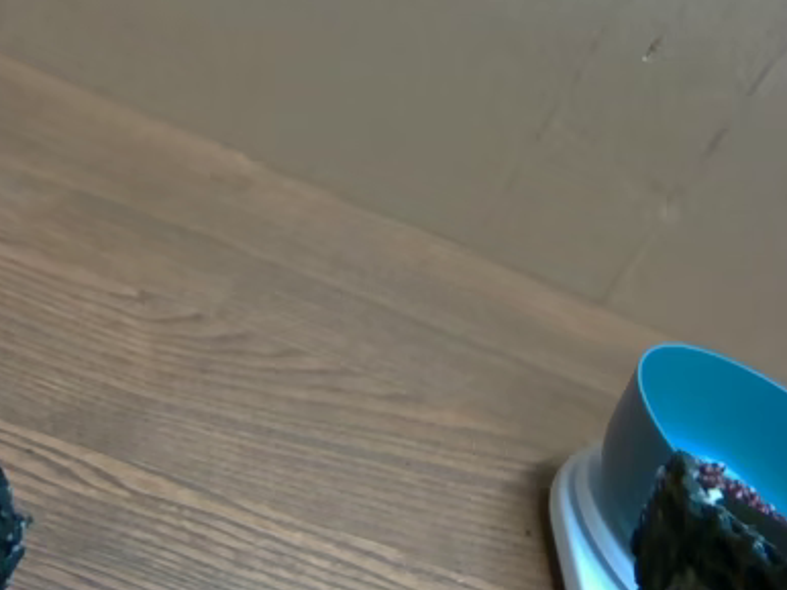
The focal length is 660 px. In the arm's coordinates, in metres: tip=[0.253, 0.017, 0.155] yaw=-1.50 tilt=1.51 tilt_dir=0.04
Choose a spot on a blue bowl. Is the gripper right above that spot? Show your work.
Blue bowl: at (700, 407)
Going straight down, the gripper lands: below the image
Gap right in the image ≈ 0.272 m
Gap up in the image ≈ 0.233 m
Image right, in the arm's axes = (cos(yaw), sin(yaw)) = (cos(-1.50), sin(-1.50)) = (0.071, -0.997)
Image up, in the arm's axes = (-sin(yaw), cos(yaw)) = (0.997, 0.071)
Move = gap right × image right + gap up × image up = 0.272 × (0.071, -0.997) + 0.233 × (0.997, 0.071) = (0.252, -0.255) m
New position = tip + move = (0.253, 0.017) + (0.252, -0.255) = (0.505, -0.238) m
Length of the move = √(0.252² + (-0.255)²) = 0.359 m
Lined up (within 0.02 m)? 0.359 ≥ 0.02, so no
